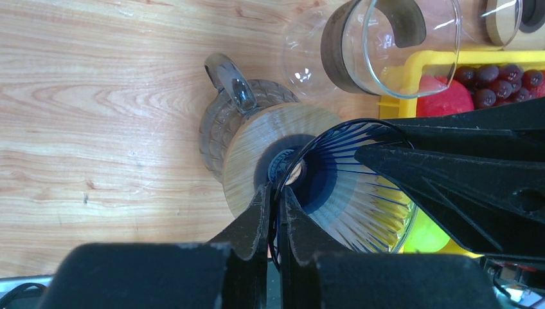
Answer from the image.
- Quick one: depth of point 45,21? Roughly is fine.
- 21cm.
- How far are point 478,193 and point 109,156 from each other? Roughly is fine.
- 27cm.
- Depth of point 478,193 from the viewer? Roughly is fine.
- 11cm.
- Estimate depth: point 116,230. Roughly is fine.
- 27cm.
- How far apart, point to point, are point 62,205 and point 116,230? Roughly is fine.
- 5cm.
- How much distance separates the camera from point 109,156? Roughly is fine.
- 25cm.
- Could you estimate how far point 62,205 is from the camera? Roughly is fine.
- 25cm.
